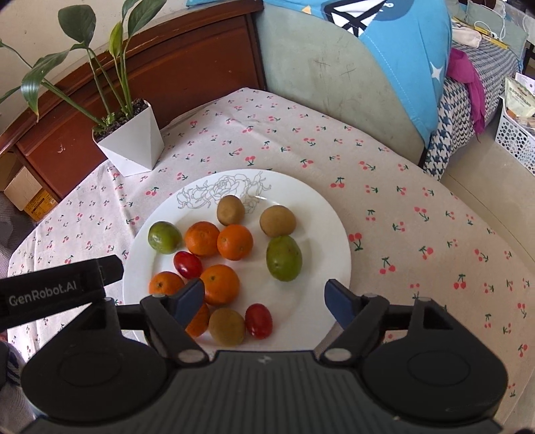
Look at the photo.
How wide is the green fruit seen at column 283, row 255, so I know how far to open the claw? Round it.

1 inch

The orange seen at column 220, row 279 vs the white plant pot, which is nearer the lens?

The orange

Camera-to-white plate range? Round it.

7 inches

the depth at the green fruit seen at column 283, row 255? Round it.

7 inches

